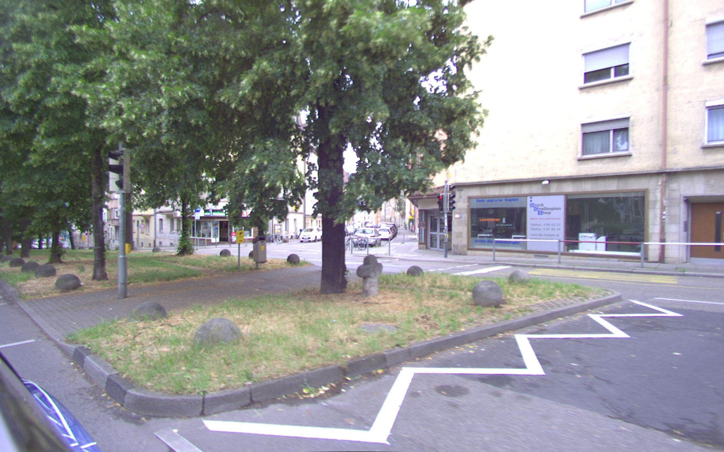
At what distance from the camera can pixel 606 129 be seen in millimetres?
15259

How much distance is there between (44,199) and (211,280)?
7.75m

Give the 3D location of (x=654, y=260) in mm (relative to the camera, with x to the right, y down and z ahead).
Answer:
(11203, 1313, 14156)

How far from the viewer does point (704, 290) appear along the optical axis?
8.51 meters

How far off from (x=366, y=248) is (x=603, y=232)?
48.5 feet

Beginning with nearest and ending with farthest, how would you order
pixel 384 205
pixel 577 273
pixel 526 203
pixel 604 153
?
pixel 384 205
pixel 577 273
pixel 604 153
pixel 526 203

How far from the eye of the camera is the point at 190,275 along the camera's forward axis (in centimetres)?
1119

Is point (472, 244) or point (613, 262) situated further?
point (472, 244)

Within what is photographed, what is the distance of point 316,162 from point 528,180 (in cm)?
1352

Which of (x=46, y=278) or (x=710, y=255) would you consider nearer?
(x=46, y=278)

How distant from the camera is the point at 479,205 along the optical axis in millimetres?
18543

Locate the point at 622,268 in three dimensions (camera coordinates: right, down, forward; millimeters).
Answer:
(9103, 1451, 12879)

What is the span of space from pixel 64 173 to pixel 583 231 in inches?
912

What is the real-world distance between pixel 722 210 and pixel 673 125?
11.1 feet

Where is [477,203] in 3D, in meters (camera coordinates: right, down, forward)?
(5.97, -1.02, 18.56)

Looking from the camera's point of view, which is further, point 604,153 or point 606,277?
point 604,153

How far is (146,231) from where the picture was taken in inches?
1997

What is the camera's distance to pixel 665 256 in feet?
45.3

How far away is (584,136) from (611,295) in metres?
11.2

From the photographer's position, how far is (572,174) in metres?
15.9

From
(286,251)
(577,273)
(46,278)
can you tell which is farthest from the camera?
(286,251)

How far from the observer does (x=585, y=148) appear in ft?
52.5

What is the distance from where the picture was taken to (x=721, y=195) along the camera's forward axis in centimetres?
1298
